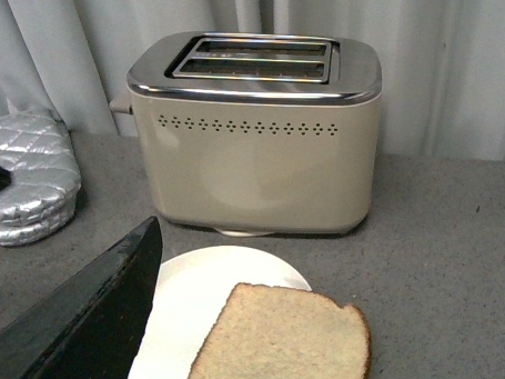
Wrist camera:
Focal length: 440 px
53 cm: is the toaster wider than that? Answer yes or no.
no
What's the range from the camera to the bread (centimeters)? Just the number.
35.9
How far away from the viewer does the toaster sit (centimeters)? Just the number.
40.9
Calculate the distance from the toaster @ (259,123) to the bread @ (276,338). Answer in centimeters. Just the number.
18.3
